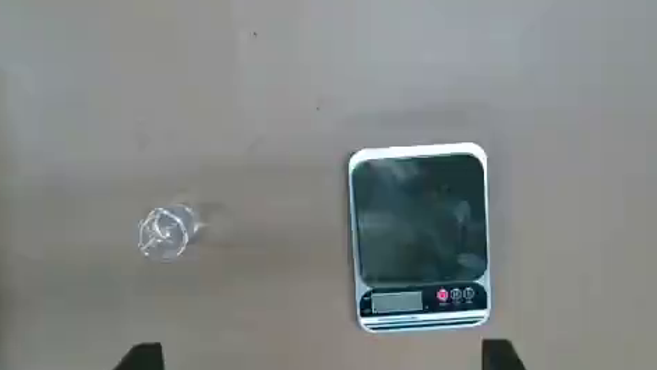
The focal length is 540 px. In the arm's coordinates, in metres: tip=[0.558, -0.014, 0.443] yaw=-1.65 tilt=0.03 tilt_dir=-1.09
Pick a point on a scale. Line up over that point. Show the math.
Scale: pixel (419, 232)
Spot straight below the gripper: (340, 166)
Gap right in the picture ≈ 0.084 m
Gap up in the picture ≈ -0.071 m
Picture right, in the arm's axes = (cos(yaw), sin(yaw)) = (cos(-1.65), sin(-1.65)) = (-0.079, -0.997)
Picture up, in the arm's axes = (-sin(yaw), cos(yaw)) = (0.997, -0.079)
Move = gap right * picture right + gap up * picture up = 0.084 * (-0.079, -0.997) + (-0.071) * (0.997, -0.079) = (-0.077, -0.078) m
New position = tip + move = (0.558, -0.014) + (-0.077, -0.078) = (0.481, -0.092) m
Length of the move = sqrt((-0.077)^2 + (-0.078)^2) = 0.110 m
Lined up before moving (within 0.02 m)? 0.110 >= 0.02, so no
